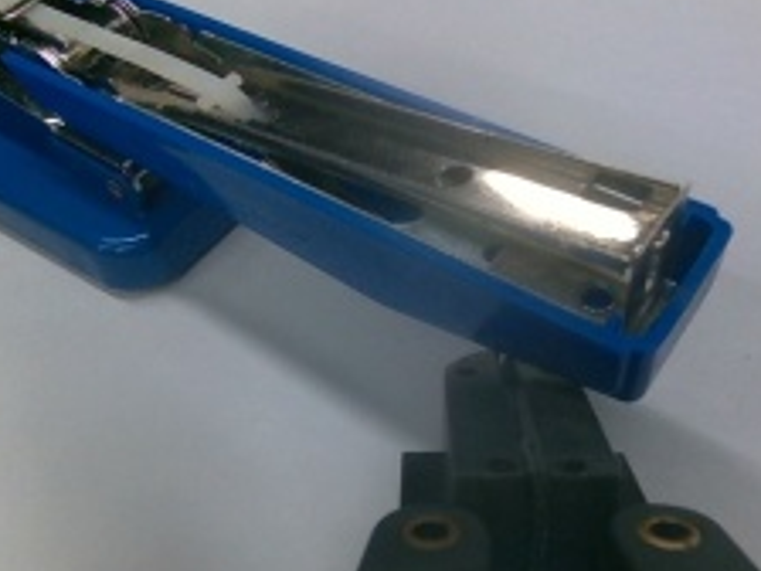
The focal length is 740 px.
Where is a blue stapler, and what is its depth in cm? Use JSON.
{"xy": [120, 124], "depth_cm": 11.3}
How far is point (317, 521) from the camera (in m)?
0.110
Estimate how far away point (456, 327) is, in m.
0.096
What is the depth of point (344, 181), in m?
0.099
